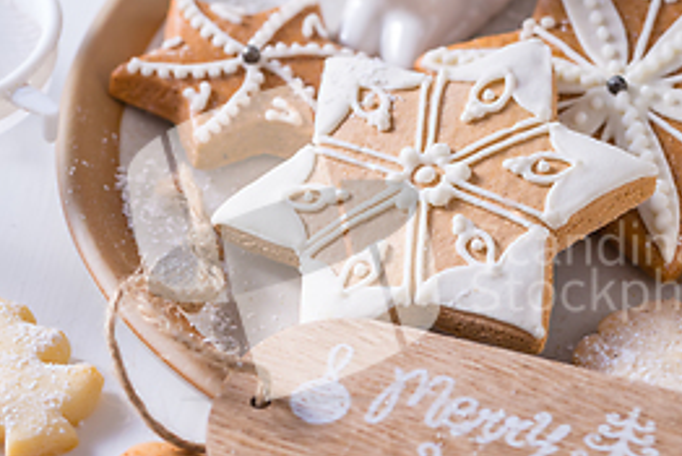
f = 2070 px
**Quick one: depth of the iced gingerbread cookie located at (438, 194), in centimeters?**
Roughly 33.9 centimeters.

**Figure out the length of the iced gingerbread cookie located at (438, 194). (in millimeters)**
Roughly 73 millimeters.

